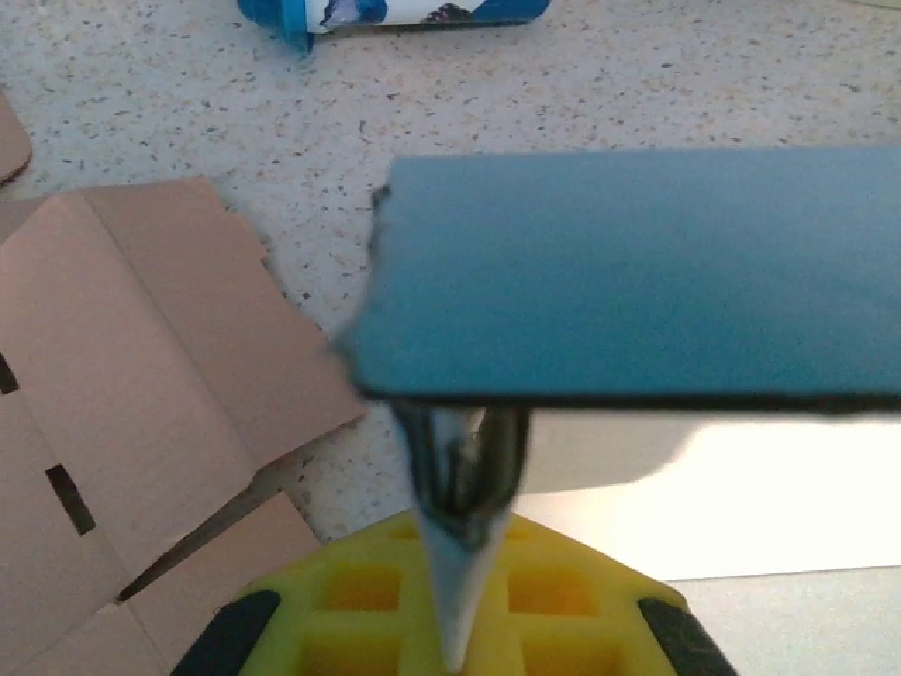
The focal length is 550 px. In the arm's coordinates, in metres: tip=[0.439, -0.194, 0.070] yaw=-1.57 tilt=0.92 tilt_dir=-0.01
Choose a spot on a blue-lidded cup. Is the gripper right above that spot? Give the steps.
Blue-lidded cup: pixel (296, 20)
Where the gripper would land: (456, 560)
Error right in the picture ≈ -0.057 m
Error up in the picture ≈ 0.173 m
Picture right, in the arm's axes = (cos(yaw), sin(yaw)) = (cos(-1.57), sin(-1.57)) = (0.001, -1.000)
Picture up, in the arm's axes = (-sin(yaw), cos(yaw)) = (1.000, 0.001)
Move = error right × picture right + error up × picture up = -0.057 × (0.001, -1.000) + 0.173 × (1.000, 0.001) = (0.173, 0.057) m
New position = tip + move = (0.439, -0.194) + (0.173, 0.057) = (0.612, -0.137) m
Length of the move = √(0.173² + 0.057²) = 0.182 m
Lined up (within 0.02 m)? 0.182 ≥ 0.02, so no
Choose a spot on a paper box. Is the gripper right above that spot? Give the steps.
Paper box: pixel (161, 369)
Where the gripper would land: (456, 560)
Error right in the picture ≈ -0.075 m
Error up in the picture ≈ 0.043 m
Picture right, in the arm's axes = (cos(yaw), sin(yaw)) = (cos(-1.57), sin(-1.57)) = (0.001, -1.000)
Picture up, in the arm's axes = (-sin(yaw), cos(yaw)) = (1.000, 0.001)
Move = error right × picture right + error up × picture up = -0.075 × (0.001, -1.000) + 0.043 × (1.000, 0.001) = (0.043, 0.075) m
New position = tip + move = (0.439, -0.194) + (0.043, 0.075) = (0.482, -0.119) m
Length of the move = √(0.043² + 0.075²) = 0.086 m
Lined up (within 0.02 m)? 0.086 ≥ 0.02, so no
